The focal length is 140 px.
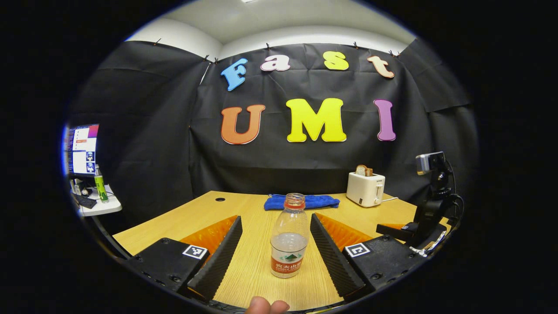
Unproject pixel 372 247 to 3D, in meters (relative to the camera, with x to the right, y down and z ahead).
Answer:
(0.064, 0.068, 0.060)

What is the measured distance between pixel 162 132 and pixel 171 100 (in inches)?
10.66

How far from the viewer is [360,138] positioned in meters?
0.679

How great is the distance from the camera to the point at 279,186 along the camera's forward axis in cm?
74.1

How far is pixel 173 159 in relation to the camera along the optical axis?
2.260ft

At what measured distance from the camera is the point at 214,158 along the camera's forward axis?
778mm

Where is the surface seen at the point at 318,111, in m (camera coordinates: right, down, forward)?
(0.226, -0.309, 0.718)

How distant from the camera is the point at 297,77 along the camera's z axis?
2.433 feet

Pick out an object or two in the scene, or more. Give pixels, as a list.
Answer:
- red label (285, 267)

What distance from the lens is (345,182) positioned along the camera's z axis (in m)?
0.711

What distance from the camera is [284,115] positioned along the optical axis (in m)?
0.747

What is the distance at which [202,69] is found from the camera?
83.9 centimetres

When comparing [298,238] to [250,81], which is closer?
[298,238]

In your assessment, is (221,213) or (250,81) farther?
(250,81)

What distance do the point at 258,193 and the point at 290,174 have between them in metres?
0.221

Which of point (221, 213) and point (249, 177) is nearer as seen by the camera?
point (221, 213)

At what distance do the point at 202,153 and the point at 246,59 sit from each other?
0.915m

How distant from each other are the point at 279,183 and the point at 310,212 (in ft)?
0.919
